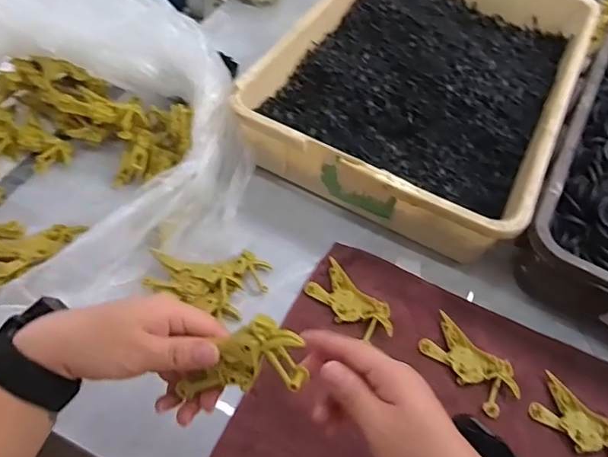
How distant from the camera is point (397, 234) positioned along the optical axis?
581 millimetres

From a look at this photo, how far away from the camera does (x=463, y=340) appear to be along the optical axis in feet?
1.671

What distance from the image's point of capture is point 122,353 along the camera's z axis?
330 millimetres

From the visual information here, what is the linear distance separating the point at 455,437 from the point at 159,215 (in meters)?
0.361

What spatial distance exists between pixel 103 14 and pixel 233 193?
243 millimetres

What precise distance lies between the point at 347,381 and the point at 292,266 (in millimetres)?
242

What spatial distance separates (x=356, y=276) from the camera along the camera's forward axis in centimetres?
55.1

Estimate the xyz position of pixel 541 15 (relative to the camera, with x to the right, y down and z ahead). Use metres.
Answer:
(0.382, -0.342, 0.794)

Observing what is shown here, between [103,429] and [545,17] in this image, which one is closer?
[103,429]

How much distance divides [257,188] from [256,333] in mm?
327

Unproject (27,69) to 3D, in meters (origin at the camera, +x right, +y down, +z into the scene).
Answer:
(-0.331, -0.189, 0.608)

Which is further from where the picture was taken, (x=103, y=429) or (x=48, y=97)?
(x=48, y=97)

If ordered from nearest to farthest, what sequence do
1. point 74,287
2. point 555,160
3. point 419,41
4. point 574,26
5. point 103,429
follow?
point 103,429
point 74,287
point 555,160
point 419,41
point 574,26

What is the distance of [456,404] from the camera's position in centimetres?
47.8

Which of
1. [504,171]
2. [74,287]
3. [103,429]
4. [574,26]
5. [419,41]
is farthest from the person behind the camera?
[574,26]

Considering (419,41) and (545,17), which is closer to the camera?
(419,41)

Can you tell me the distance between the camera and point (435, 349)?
0.506 meters

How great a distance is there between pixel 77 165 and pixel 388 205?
38.0 centimetres

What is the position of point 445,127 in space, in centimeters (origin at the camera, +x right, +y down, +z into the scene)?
(18.8, -13.3, 65.5)

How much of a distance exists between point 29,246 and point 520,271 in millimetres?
534

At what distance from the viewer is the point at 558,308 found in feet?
1.738

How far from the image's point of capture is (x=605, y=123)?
2.145 ft

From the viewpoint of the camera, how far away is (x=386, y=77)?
671 millimetres
